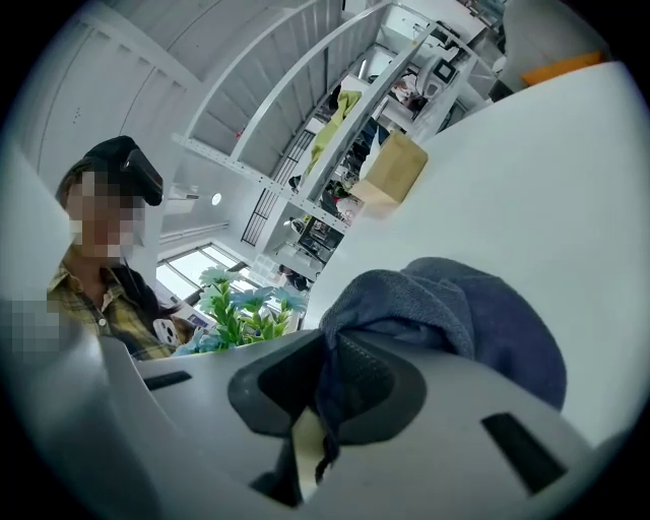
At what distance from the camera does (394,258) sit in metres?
0.209

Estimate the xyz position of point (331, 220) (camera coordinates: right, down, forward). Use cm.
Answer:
(0.9, -17.4, 73.6)

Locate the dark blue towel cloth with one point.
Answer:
[463,315]

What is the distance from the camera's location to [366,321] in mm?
92

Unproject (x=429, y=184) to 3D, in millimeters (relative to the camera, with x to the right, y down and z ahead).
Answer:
(154, -112, 201)

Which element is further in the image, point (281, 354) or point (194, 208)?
point (194, 208)

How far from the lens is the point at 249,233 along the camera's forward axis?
6.991 m

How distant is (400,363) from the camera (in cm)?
6.0

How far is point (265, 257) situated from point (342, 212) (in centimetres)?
472.8

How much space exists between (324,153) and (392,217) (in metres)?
0.581

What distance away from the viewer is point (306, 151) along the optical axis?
5982mm

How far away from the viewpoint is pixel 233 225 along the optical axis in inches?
267.61

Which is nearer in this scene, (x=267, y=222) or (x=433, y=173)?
(x=433, y=173)

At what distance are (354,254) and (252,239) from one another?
307.49 inches

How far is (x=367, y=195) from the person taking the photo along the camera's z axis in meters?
0.362

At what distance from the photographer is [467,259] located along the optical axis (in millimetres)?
102

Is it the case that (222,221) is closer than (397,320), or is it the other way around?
(397,320)

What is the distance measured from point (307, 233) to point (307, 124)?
1.454 meters
